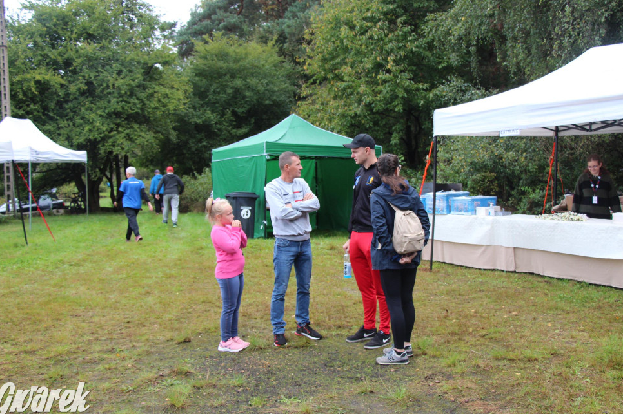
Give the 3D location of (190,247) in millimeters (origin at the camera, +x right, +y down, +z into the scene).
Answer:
(-2485, 836, 10170)

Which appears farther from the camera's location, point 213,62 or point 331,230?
point 213,62

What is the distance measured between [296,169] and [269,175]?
6.79 m

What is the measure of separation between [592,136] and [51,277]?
37.3 feet

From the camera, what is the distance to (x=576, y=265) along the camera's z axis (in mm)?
6424

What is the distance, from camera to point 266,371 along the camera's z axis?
394 cm

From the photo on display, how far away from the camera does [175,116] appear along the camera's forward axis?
25.2 m

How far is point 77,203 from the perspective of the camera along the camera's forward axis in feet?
70.9

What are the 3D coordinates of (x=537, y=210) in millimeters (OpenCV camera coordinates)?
(5567, 80, 12105)

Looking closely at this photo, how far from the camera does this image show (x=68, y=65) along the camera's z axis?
19.8 m

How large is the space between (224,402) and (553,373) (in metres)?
2.43

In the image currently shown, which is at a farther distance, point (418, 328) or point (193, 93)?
point (193, 93)

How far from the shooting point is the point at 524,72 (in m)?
13.3

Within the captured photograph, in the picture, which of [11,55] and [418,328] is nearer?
[418,328]

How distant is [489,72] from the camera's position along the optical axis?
17.7m

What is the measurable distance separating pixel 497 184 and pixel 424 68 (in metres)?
7.19

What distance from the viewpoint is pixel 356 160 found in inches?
170

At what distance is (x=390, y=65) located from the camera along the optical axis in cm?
1769

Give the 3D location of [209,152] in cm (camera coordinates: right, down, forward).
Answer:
(-545, -292, 2639)

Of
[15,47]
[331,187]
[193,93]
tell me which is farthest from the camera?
[193,93]

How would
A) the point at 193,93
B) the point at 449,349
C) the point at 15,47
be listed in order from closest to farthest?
1. the point at 449,349
2. the point at 15,47
3. the point at 193,93

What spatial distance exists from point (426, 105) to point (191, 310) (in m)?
14.8

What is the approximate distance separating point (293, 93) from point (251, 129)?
12.1 feet
